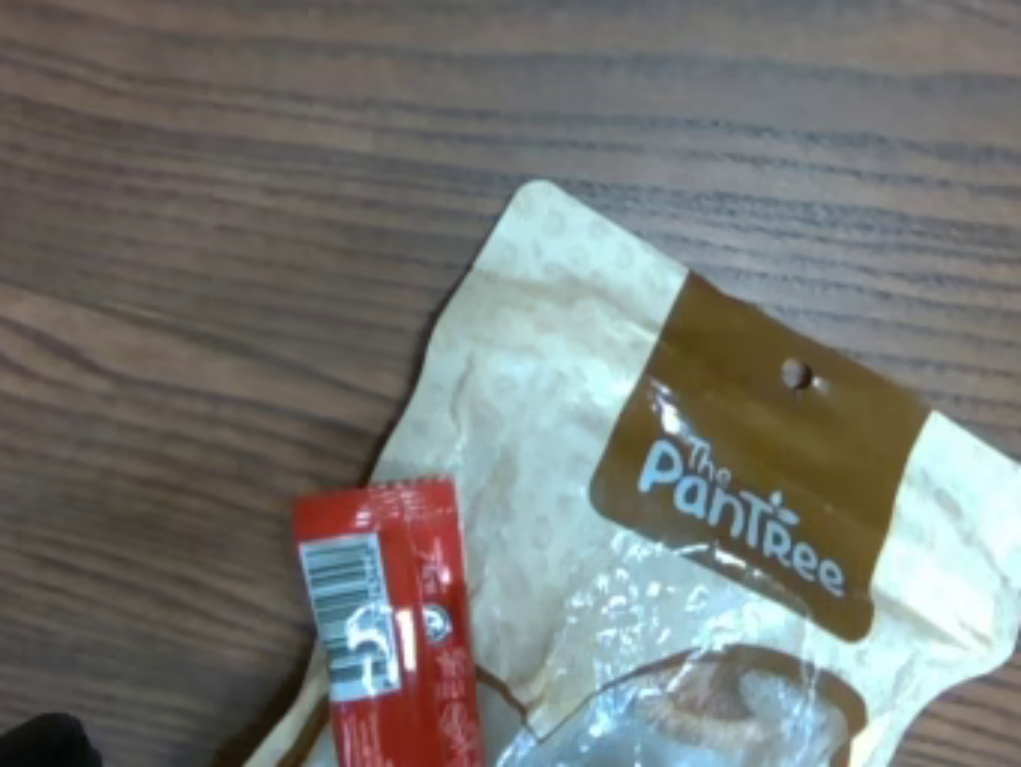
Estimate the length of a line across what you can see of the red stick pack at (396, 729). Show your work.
Real span ≈ 2.8 cm
Opposite edges: (335, 737), (478, 720)
Span in pixels = √((478 - 335)² + (737 - 720)²) = 144 px
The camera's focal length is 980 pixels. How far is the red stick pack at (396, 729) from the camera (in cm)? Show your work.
Depth = focal length × real span / span in pixels = 980 × 2.8 / 144 = 19.1 cm
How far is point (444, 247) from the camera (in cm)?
22.1
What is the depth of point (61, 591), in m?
0.212
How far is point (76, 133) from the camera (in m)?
0.209
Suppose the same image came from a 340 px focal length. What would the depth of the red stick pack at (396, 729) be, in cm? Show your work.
Depth = focal length × real span / span in pixels = 340 × 2.8 / 144 = 6.6 cm
